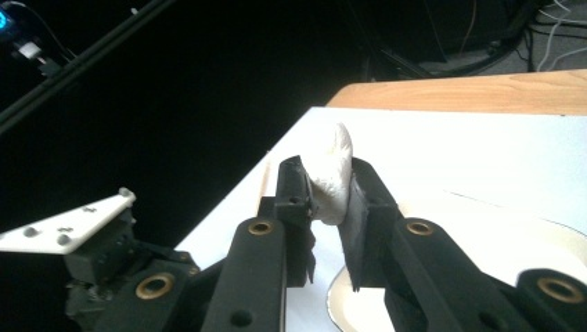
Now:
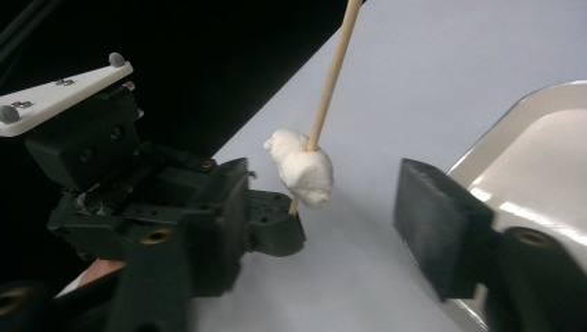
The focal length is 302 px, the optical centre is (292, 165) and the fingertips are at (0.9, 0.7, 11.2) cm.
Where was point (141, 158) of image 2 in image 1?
[135, 255]
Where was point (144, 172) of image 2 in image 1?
[138, 265]
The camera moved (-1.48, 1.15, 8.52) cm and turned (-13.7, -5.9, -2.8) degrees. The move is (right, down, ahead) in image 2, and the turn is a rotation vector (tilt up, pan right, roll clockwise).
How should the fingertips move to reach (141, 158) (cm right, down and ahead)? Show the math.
Same point in image 1: (135, 255)
Lens distortion: small
Without the rotation = (135, 255) rotated by (13.7, 5.9, 2.8) degrees = (175, 172)
Parallax in x = 175 − 141 = 34 px
Pixels from centre = 175 − 292 = -117 px
Depth = (focal length × move right − pixels from centre × move ahead) ÷ parallax = (302 × (-1.48) − (-117) × 8.52) ÷ 34 = (-446.96 − (-996.84)) ÷ 34 = 549.88 ÷ 34 = 16.2 cm
Right of the camera = (x − centre x) × depth ÷ focal length = (141 − 292) × 16.2 ÷ 302 = -8.1 cm
Down from the camera = (y − centre y) × depth ÷ focal length = (158 − 165) × 16.2 ÷ 302 = -0.4 cm
Offset = (right, down, depth) − fingertips = (-8.1, -0.4, 16.2) − (0.9, 0.7, 11.2) = (-9.0, -1.1, 5.0) cm
Between the fingers? no
